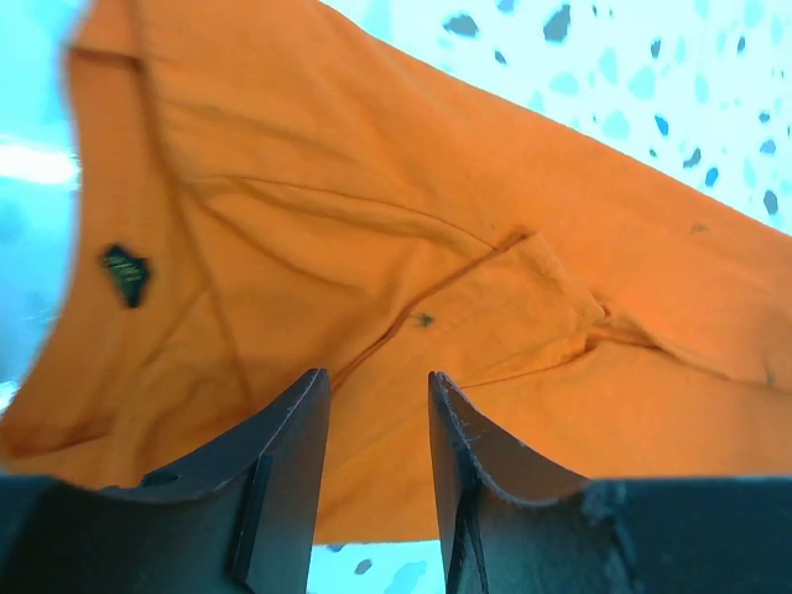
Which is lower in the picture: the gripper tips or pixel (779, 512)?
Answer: Pixel (779, 512) is lower in the picture.
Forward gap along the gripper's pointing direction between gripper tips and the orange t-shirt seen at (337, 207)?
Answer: 6.6 centimetres in the pointing direction.
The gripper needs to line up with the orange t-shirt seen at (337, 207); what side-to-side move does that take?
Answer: Looks like 1.6 centimetres to the left.
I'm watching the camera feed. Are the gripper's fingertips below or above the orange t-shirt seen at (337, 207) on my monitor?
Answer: The gripper's fingertips appear below the orange t-shirt seen at (337, 207) in the picture.
